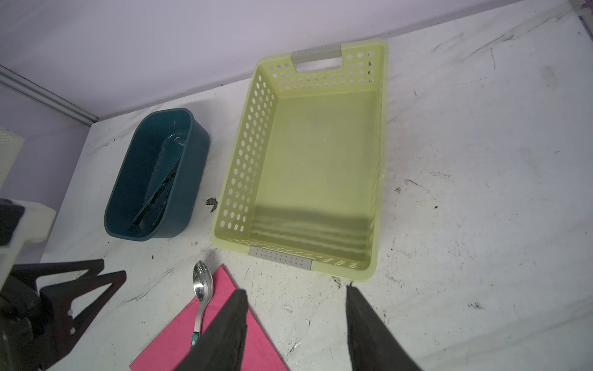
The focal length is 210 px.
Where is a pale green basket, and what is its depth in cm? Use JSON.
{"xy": [301, 198], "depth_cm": 34.0}
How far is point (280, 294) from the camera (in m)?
0.307
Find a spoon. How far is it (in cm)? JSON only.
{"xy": [202, 277], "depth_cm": 33.8}
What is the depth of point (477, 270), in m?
0.242
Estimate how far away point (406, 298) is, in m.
0.256
